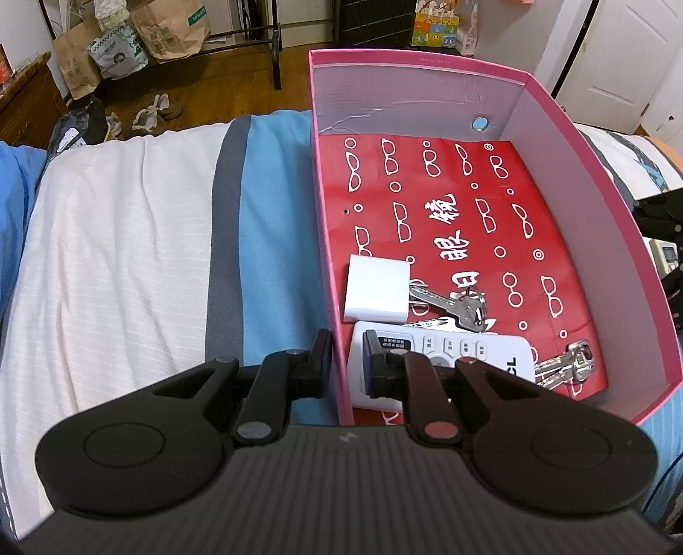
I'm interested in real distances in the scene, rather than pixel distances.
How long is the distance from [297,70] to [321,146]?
3.893 feet

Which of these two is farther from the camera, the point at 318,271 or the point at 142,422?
the point at 318,271

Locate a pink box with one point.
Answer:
(597, 171)

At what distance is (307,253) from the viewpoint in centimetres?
25.7

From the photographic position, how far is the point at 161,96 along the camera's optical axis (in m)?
0.978

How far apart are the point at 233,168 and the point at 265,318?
0.535ft

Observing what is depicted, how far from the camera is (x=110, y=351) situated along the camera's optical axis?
0.670 ft

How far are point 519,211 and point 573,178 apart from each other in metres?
0.062

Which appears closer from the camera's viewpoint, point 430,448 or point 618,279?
point 430,448

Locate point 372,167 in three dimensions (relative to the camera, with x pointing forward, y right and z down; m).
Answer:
(0.271, 0.024, -0.086)

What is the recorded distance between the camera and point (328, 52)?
211 millimetres

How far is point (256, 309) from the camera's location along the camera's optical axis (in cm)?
23.3

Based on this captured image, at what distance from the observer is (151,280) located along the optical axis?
236mm

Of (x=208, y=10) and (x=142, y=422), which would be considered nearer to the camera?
(x=142, y=422)

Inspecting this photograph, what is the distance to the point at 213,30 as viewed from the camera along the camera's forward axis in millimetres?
1135

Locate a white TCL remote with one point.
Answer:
(465, 350)

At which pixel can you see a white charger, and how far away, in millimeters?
[376,288], 206 millimeters

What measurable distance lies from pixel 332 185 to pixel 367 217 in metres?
0.041

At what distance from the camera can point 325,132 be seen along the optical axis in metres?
0.280

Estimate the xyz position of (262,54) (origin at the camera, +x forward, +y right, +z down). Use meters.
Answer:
(1.256, -0.403, -1.014)
